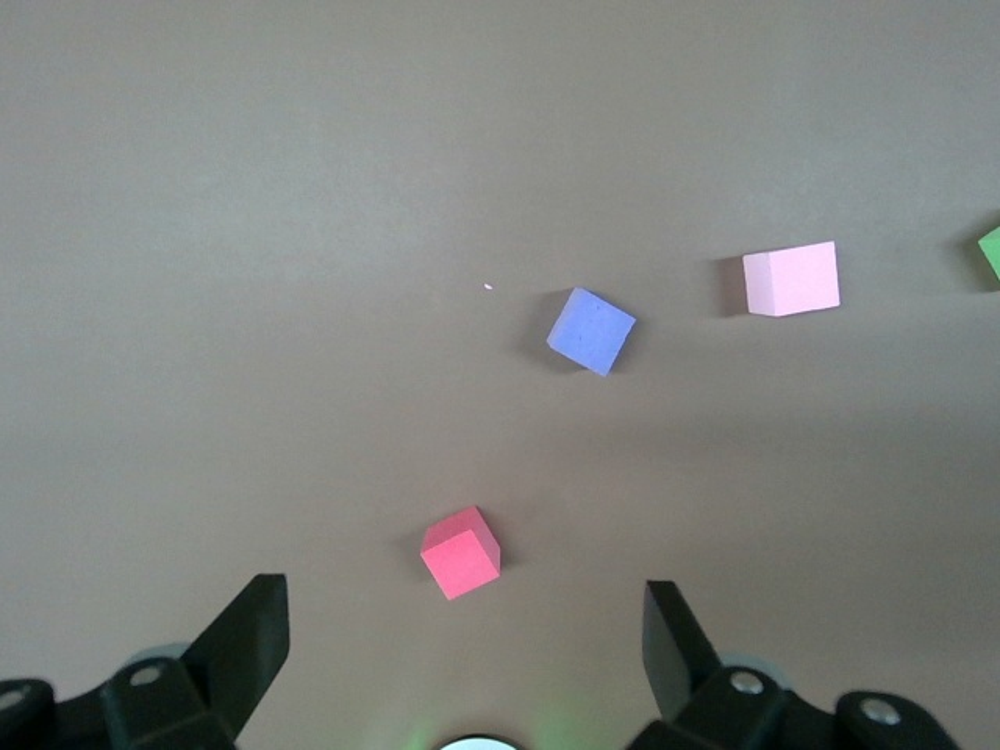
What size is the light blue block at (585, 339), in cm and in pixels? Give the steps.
Actual size ~ 6.2 cm
Edges: (574, 361), (606, 302)
Size in pixels = sqrt((606 - 574)**2 + (361 - 302)**2) = 67 px
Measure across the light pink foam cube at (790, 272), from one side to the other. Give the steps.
Actual size ~ 5.9 cm
Edges: (787, 248), (797, 311)
Size in pixels = sqrt((797 - 787)**2 + (311 - 248)**2) = 64 px
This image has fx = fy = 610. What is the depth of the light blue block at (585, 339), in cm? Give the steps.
Distance = focal length * actual size / size in pixels = 610 * 6.2 / 67 = 56.4 cm
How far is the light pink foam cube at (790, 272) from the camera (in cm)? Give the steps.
Distance = focal length * actual size / size in pixels = 610 * 5.9 / 64 = 56.2 cm
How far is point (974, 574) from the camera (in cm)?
66.9
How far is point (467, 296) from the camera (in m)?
0.619
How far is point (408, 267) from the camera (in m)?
0.614
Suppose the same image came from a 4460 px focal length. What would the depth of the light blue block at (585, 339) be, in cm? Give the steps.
Distance = focal length * actual size / size in pixels = 4460 * 6.2 / 67 = 412.7 cm
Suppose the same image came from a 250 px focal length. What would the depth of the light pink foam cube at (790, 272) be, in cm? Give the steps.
Distance = focal length * actual size / size in pixels = 250 * 5.9 / 64 = 23.0 cm
